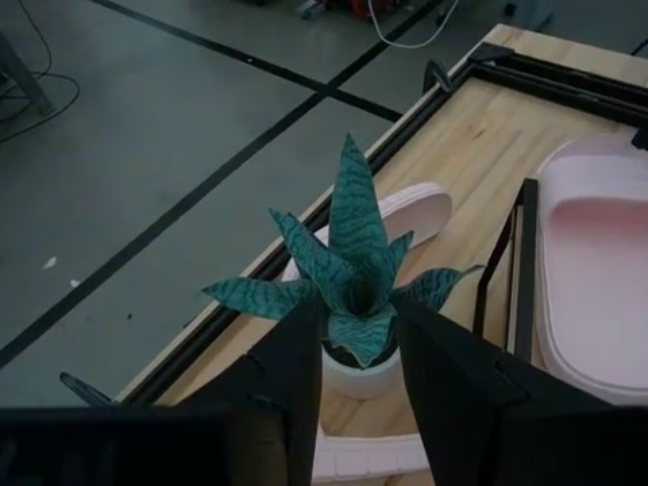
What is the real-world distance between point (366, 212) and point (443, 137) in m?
0.39

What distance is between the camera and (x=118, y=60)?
276.8 cm

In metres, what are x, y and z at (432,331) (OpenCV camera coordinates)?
(0.021, 0.017, 0.085)

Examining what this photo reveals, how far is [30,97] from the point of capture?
8.052 ft

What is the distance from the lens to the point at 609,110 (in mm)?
673

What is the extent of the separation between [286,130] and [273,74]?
1.706 feet

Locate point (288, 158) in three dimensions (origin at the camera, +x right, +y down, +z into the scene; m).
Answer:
(-0.167, -0.392, 2.038)

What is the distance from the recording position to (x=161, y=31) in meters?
2.94

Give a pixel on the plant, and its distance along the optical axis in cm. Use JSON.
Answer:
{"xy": [346, 292], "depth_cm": 36.0}

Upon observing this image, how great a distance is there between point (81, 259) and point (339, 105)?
140.2cm

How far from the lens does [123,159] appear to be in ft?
7.04

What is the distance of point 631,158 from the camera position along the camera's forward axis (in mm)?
362

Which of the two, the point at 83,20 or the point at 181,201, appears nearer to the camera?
the point at 181,201

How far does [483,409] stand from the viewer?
0.06 metres

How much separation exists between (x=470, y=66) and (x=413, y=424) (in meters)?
0.62

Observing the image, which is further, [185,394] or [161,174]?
[161,174]

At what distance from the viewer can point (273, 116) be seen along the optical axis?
2249mm
